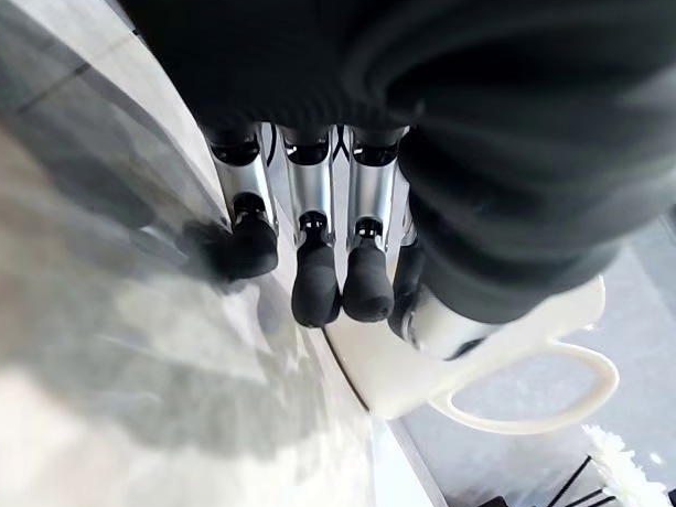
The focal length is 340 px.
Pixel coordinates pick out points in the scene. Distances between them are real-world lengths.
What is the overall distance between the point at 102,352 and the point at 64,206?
34 mm

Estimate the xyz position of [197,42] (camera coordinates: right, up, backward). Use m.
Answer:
(-0.027, 0.040, -0.070)

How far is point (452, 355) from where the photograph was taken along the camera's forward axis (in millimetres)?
114

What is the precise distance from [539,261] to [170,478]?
8.5cm

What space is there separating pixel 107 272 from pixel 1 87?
0.147 ft

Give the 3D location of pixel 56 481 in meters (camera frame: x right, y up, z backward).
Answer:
(-0.043, -0.035, -0.051)

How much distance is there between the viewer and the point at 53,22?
0.373 feet

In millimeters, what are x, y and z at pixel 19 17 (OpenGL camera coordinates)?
(-85, 63, -96)

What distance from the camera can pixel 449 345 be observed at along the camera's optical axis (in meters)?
0.106

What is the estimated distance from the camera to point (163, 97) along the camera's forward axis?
0.183 meters

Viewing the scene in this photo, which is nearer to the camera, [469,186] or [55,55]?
[469,186]

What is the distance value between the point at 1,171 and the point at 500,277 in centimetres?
9.9

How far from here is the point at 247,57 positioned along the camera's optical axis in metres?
0.070

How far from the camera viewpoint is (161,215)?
11.5 cm

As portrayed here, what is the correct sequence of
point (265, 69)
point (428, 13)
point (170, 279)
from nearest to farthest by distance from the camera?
point (428, 13) → point (265, 69) → point (170, 279)

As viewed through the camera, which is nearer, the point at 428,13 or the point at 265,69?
the point at 428,13

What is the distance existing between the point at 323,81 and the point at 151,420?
0.076 meters

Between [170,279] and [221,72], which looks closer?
[221,72]

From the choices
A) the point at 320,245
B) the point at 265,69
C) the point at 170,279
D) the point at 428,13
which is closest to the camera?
the point at 428,13

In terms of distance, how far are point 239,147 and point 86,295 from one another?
0.220 feet

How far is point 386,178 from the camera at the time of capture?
5.04 inches

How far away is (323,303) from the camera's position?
0.397 ft

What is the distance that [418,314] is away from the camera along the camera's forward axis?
108mm
